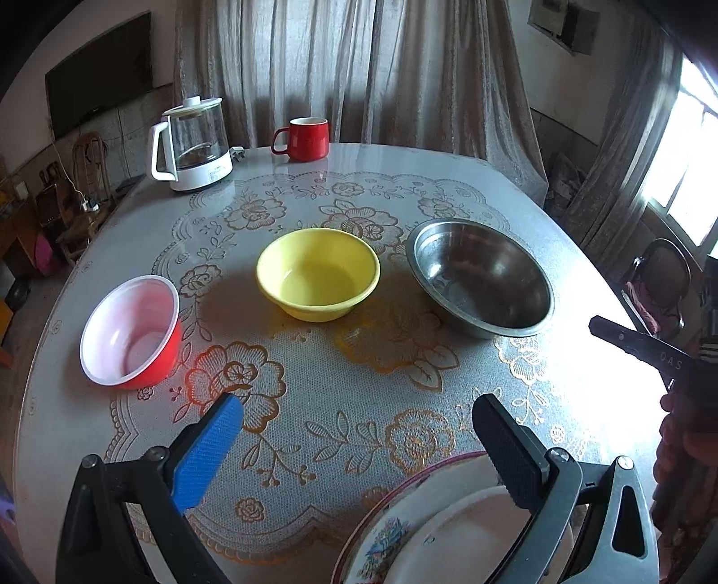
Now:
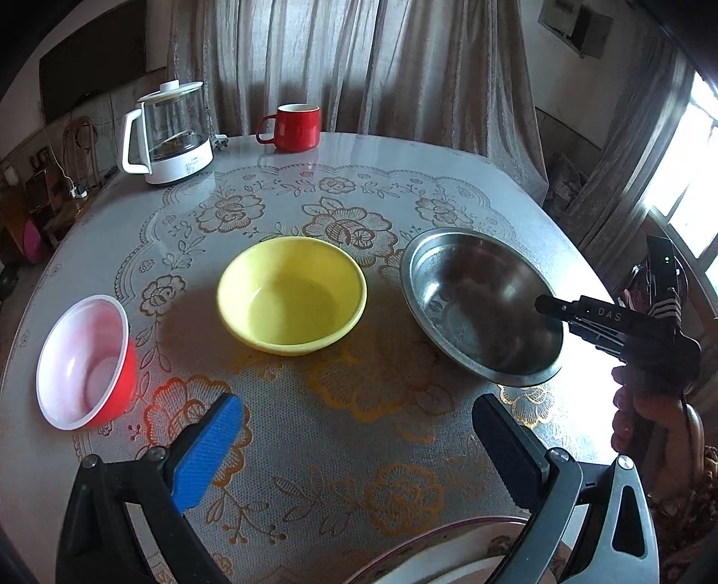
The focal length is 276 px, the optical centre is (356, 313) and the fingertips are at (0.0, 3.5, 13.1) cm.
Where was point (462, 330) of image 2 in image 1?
[462, 303]
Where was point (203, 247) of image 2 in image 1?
[234, 242]
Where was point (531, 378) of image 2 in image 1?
[522, 331]
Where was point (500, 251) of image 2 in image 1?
[490, 236]
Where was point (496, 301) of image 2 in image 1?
[490, 278]
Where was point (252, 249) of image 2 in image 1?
[281, 238]
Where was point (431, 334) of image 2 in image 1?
[435, 297]
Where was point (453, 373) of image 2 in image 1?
[456, 336]
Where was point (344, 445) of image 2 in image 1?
[366, 393]
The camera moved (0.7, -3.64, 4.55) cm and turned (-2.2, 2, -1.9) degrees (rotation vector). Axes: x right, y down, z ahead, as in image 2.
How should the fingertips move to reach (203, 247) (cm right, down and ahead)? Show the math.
Match in image 1: (234, 242)
Lens distortion: large, but it has little effect on this depth
With the camera's turn undone = (234, 242) rotated by (2.2, -2, 1.9) degrees = (224, 225)
Disparity in y = 225 − 247 = -22 px
Pixels from centre = 225 − 313 = -88 px
Depth = (focal length × move down − pixels from centre × move ahead) / disparity = (276 × (-3.64) − (-88) × 4.55) / (-22) = (-1004.64 − (-400.4)) / (-22) = -604.24 / (-22) = 27.5 cm
Right of the camera ≈ -17.5 cm
Down from the camera ≈ -7.6 cm
From the fingertips = (right, down, depth) − fingertips = (-17.5, -7.6, 27.5) − (0.0, 3.5, 13.1) = (-17.5, -11.1, 14.4) cm
Would the fingertips close on that exact spot? no
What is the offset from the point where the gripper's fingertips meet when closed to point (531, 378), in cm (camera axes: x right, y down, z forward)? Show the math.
Match in image 1: (522, 331)
Lens distortion: too large to triangulate
Estimated depth ≈ 17.3 cm
Right of the camera ≈ 13.2 cm
Down from the camera ≈ 4.9 cm
From the fingertips = (right, down, depth) − fingertips = (13.2, 4.9, 17.3) − (0.0, 3.5, 13.1) = (13.2, 1.4, 4.2) cm
Would the fingertips close on that exact spot? no
